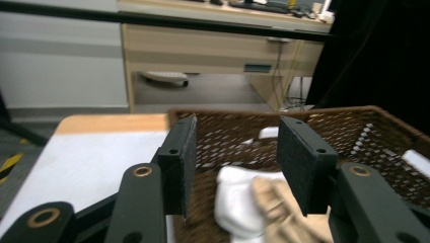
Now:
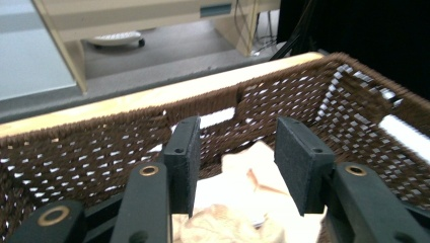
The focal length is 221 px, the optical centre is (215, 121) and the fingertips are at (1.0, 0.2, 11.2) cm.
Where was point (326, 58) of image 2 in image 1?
[364, 107]
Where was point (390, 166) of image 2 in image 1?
[411, 189]
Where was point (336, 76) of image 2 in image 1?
[371, 121]
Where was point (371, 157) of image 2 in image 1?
[396, 182]
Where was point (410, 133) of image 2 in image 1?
[425, 162]
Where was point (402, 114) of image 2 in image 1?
[419, 149]
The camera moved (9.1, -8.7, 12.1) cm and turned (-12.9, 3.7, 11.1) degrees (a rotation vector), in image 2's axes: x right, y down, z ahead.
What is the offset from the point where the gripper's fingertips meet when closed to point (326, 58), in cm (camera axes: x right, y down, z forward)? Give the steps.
Same point in image 1: (364, 107)
Lens distortion: small
Without the rotation = (364, 107) rotated by (12.9, -3.7, -11.1) degrees = (341, 29)
Parallax in y = 29 - 58 = -29 px
Pixels from centre = 29 - 121 = -92 px
Depth = (focal length * move down - pixels from centre * move ahead) / parallax = (221 * (-8.7) - (-92) * 12.1) / (-29) = (-1922.7 - (-1113.2)) / (-29) = -809.5 / (-29) = 27.9 cm
Right of the camera: about 14.1 cm
Down from the camera: about -8.1 cm
Offset = (right, down, depth) - fingertips = (14.1, -8.1, 27.9) - (1.0, 0.2, 11.2) = (13.1, -8.3, 16.7) cm
Between the fingers? no
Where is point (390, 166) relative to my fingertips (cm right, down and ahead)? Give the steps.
Same point in image 1: (411, 189)
Lens distortion: small
Without the rotation = (411, 189) rotated by (12.9, -3.7, -11.1) degrees = (387, 101)
Parallax in y = 101 - 166 = -65 px
Pixels from centre = 101 - 121 = -20 px
Depth = (focal length * move down - pixels from centre * move ahead) / parallax = (221 * (-8.7) - (-20) * 12.1) / (-65) = (-1922.7 - (-242)) / (-65) = -1680.7 / (-65) = 25.9 cm
Right of the camera: about 20.9 cm
Down from the camera: about 5.3 cm
Offset = (right, down, depth) - fingertips = (20.9, 5.3, 25.9) - (1.0, 0.2, 11.2) = (19.9, 5.1, 14.7) cm
Between the fingers? no
